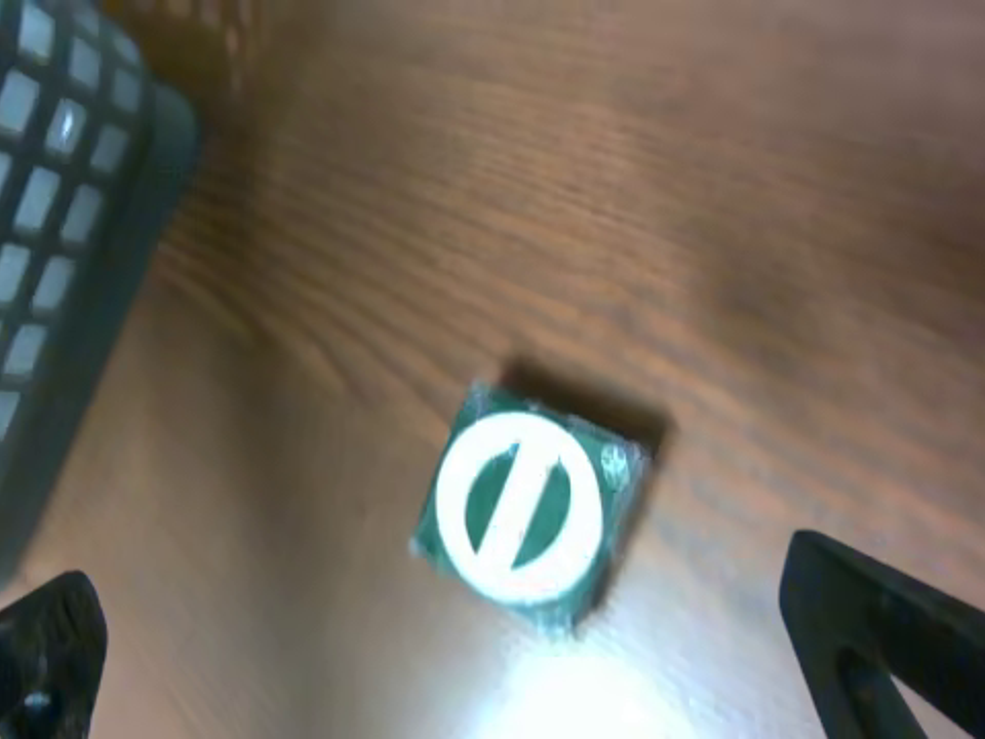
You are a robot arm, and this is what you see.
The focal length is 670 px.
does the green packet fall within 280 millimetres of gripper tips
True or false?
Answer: true
